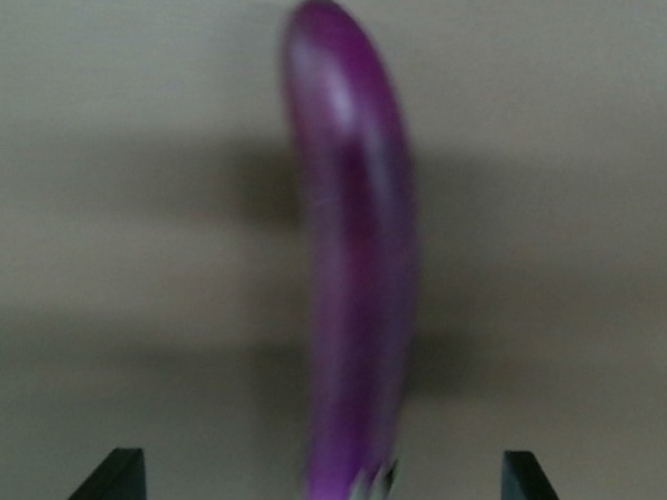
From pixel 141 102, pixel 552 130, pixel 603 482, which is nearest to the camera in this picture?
pixel 141 102

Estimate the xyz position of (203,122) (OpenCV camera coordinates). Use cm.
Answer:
(-4.7, -4.6, 22.0)

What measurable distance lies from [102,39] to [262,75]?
2.17 inches

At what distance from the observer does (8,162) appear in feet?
0.708

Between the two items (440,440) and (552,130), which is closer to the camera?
(552,130)

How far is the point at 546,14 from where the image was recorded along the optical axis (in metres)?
0.221

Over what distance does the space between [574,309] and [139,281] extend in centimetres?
18.4

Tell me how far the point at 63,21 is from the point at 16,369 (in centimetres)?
13.2

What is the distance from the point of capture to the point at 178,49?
8.31 inches

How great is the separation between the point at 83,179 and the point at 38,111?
0.089ft

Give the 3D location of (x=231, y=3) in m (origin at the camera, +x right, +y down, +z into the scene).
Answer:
(-0.035, -0.085, 0.209)

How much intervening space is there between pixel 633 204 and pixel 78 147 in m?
0.222

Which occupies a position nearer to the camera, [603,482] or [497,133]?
[497,133]

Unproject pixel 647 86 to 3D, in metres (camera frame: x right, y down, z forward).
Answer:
(0.127, -0.066, 0.235)

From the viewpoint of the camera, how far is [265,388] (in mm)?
257

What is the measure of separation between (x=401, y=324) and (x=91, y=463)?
0.143m

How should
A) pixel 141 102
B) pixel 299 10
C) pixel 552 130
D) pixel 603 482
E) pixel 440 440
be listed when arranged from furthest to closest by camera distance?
pixel 603 482 > pixel 440 440 > pixel 552 130 > pixel 141 102 > pixel 299 10

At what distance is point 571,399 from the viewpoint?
0.280 meters

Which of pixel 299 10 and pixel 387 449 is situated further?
pixel 387 449

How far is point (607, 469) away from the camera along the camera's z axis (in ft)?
0.974

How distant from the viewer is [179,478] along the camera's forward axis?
266 millimetres

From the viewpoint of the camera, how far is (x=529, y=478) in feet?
0.431

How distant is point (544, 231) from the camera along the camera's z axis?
0.818 ft
